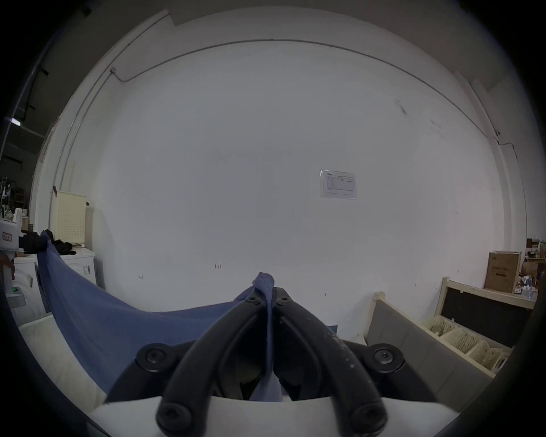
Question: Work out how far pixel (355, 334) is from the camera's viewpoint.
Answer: about 0.787 metres

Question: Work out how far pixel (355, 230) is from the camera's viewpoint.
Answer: about 0.856 metres

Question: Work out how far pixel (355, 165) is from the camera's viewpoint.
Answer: about 0.884 metres

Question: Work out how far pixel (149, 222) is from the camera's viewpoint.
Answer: about 0.905 metres

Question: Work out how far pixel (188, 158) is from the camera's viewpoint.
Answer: about 0.924 metres

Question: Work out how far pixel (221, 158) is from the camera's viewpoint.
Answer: about 0.915 metres

